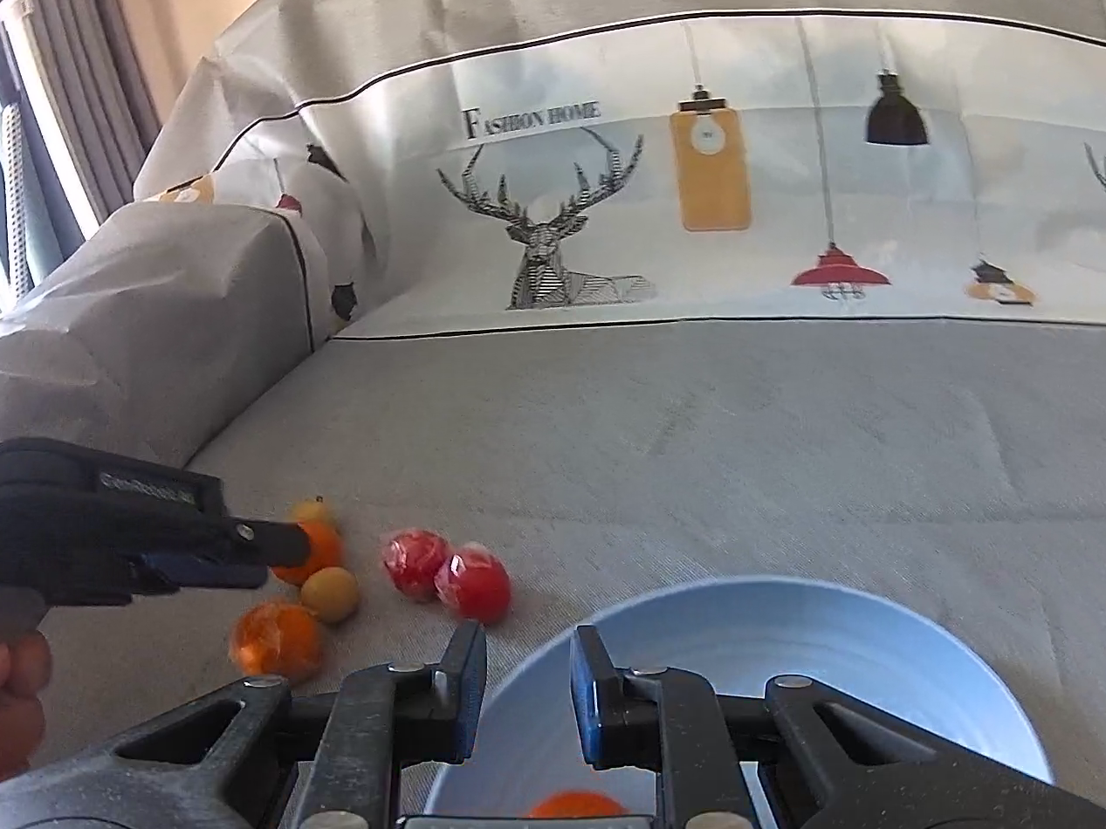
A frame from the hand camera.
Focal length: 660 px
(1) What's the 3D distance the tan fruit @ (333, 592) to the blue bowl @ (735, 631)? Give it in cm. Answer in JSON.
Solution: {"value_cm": 17.7}
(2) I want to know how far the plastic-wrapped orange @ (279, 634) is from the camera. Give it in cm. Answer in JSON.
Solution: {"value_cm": 25.6}
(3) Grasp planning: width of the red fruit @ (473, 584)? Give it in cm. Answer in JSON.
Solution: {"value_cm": 3.3}
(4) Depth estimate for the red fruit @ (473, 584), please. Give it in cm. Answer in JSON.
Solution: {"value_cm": 27.2}
